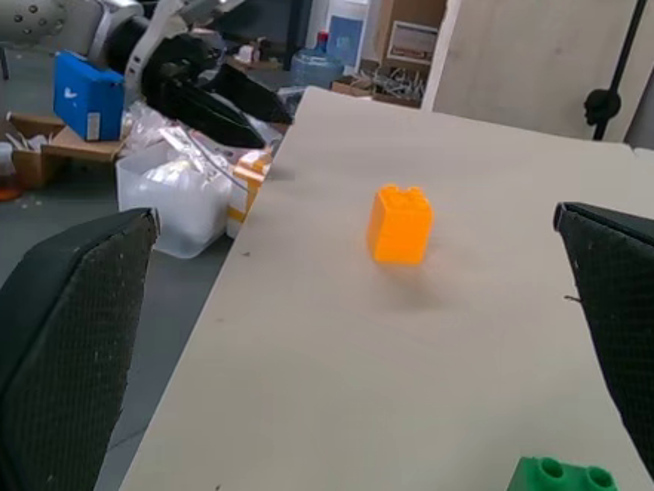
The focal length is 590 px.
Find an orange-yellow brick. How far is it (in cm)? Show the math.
Location: (399, 223)
Edges: (397, 263), (402, 191)
Size in pixels = √((402 - 397)² + (263 - 191)²) = 72 px
Physical size ≈ 4.8 cm
Distance = focal length × physical size / size in pixels = 590 × 4.8 / 72 = 39.3 cm
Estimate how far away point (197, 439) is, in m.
0.24
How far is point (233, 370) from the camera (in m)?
0.27
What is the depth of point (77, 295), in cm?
7.0
